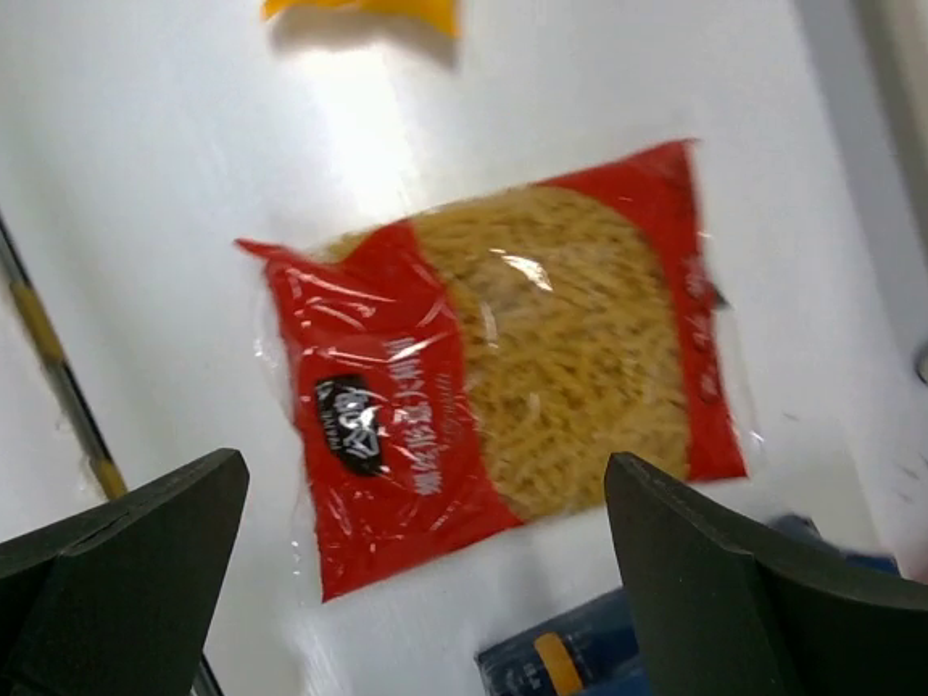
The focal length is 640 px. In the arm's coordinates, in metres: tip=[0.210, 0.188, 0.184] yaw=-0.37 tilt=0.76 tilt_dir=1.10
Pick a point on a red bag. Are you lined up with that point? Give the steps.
Red bag: at (514, 371)
Going straight down, the gripper lands at: (408, 393)
Gap right in the picture ≈ 0.047 m
Gap up in the picture ≈ 0.010 m
Picture right, in the arm's axes = (cos(yaw), sin(yaw)) = (cos(-0.37), sin(-0.37)) = (0.932, -0.362)
Picture up, in the arm's axes = (-sin(yaw), cos(yaw)) = (0.362, 0.932)
Move = gap right · picture right + gap up · picture up = 0.047 · (0.932, -0.362) + 0.010 · (0.362, 0.932) = (0.047, -0.008) m
New position = tip + move = (0.210, 0.188) + (0.047, -0.008) = (0.257, 0.180) m
Distance to move = √(0.047² + (-0.008)²) = 0.048 m
Lined up (within 0.02 m)? 0.048 ≥ 0.02, so no
